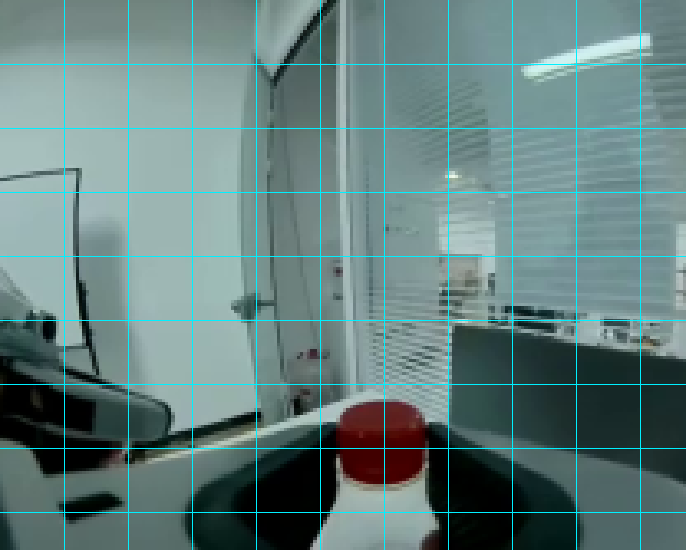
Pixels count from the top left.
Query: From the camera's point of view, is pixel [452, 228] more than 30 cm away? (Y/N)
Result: Y
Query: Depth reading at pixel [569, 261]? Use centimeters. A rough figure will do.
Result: 34
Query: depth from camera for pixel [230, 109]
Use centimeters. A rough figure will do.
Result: 170
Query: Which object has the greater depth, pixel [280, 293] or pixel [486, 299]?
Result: pixel [280, 293]
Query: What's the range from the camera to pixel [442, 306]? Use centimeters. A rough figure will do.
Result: 56
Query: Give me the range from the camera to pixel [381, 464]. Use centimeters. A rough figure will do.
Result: 9
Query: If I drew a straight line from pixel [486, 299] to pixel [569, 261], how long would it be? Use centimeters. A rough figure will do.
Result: 18
